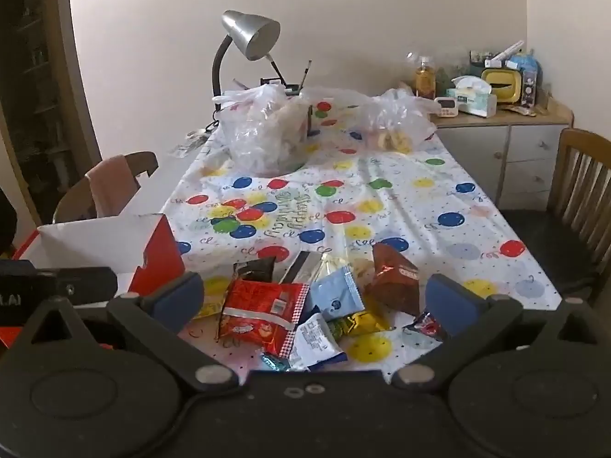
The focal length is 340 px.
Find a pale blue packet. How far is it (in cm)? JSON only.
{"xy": [335, 292], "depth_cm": 40.0}
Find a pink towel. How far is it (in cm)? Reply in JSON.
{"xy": [112, 182], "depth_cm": 89.0}
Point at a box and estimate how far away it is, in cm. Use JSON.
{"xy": [112, 236], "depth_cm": 47.2}
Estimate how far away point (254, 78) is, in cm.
116.0
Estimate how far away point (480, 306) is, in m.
0.09
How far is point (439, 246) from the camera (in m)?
0.51
